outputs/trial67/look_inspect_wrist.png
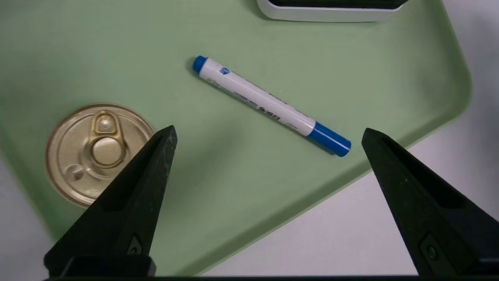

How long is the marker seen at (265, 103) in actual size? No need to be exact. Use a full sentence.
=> The longest visible dimension of the marker seen at (265, 103) is 6 in.
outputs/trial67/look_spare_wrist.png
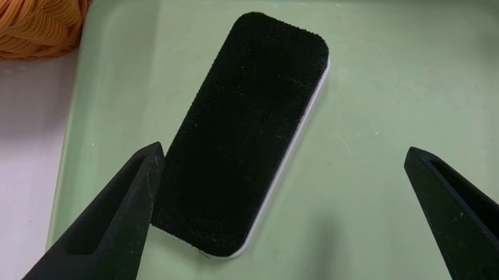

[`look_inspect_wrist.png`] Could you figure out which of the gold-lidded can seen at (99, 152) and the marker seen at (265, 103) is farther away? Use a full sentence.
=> Between the gold-lidded can seen at (99, 152) and the marker seen at (265, 103), the more distant from the lens is the marker.
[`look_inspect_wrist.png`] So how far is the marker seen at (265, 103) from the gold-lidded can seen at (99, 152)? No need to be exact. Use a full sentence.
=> The marker seen at (265, 103) and the gold-lidded can seen at (99, 152) are 5 in apart.
